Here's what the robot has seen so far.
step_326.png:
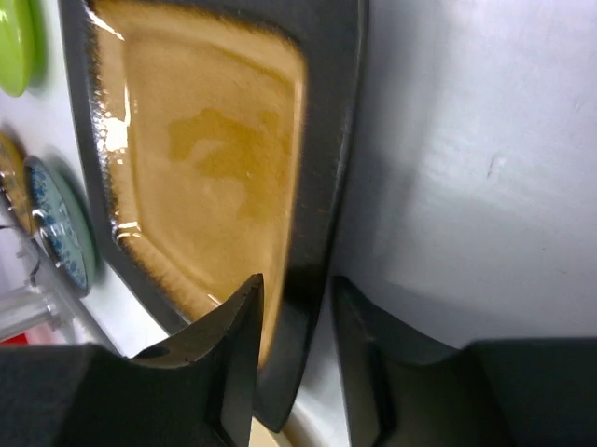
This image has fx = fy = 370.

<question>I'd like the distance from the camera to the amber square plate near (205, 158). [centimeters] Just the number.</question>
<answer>17.2</answer>
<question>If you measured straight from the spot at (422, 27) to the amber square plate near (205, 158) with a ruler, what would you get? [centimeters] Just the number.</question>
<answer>10.8</answer>
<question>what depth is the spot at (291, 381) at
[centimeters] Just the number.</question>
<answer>15.1</answer>
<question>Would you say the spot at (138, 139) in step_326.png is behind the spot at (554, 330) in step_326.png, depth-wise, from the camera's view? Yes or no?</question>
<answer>Yes</answer>
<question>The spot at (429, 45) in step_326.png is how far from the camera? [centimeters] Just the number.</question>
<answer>10.1</answer>
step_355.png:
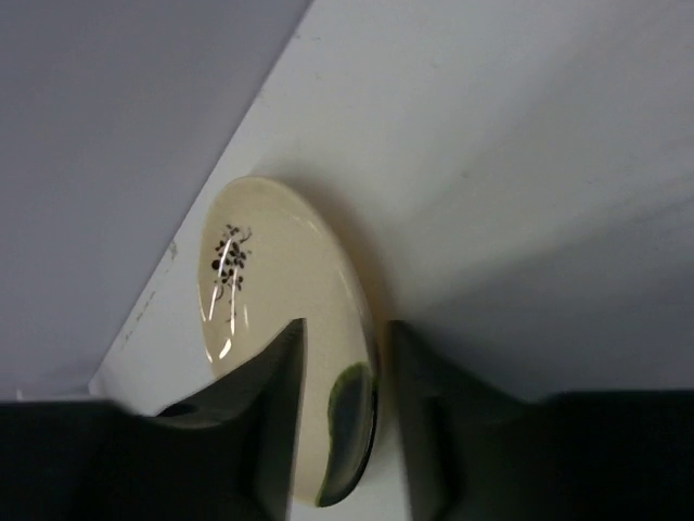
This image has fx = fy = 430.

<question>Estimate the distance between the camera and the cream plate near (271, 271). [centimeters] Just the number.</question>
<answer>19.8</answer>
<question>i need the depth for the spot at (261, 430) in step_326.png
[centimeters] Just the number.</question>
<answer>20.7</answer>
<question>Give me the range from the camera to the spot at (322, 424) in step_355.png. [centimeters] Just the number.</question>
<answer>18.3</answer>
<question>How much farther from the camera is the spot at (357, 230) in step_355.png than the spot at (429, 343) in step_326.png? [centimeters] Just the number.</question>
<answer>7.5</answer>
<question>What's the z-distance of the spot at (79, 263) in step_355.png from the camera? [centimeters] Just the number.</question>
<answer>28.4</answer>
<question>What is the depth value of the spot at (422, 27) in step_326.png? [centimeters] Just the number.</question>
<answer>10.1</answer>
